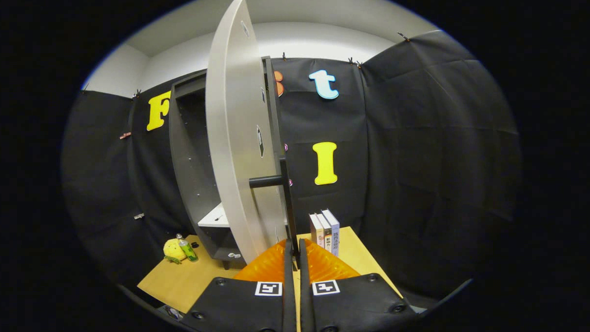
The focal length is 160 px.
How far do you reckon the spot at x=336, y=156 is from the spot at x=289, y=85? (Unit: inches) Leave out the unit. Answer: 25.5
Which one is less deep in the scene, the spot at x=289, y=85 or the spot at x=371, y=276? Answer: spot at x=371, y=276
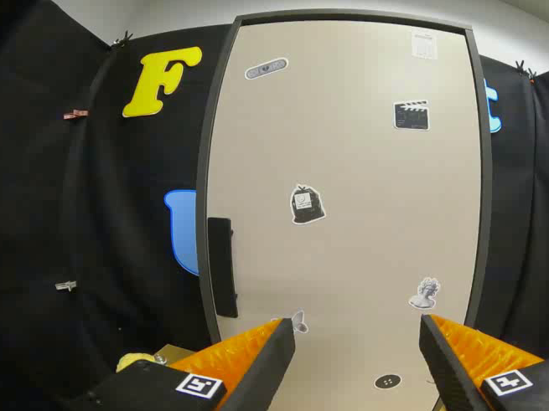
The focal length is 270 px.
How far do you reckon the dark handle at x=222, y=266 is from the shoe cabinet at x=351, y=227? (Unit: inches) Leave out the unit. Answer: 6.6
